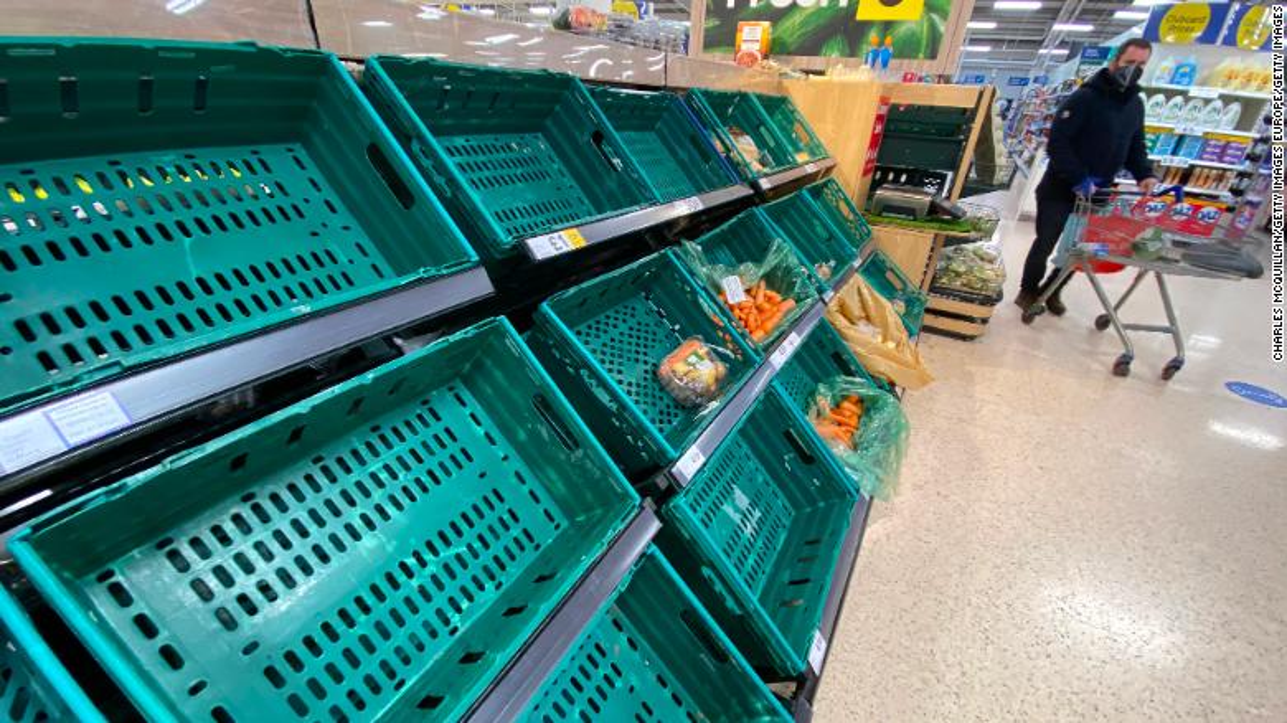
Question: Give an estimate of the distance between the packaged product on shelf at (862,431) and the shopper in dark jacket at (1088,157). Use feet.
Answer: 8.5 ft

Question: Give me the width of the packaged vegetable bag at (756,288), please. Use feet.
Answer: 1.0 ft

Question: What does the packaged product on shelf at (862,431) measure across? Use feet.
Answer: 0.8 ft

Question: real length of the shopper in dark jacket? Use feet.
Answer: 5.0 ft

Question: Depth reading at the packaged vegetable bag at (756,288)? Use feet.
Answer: 7.0 ft

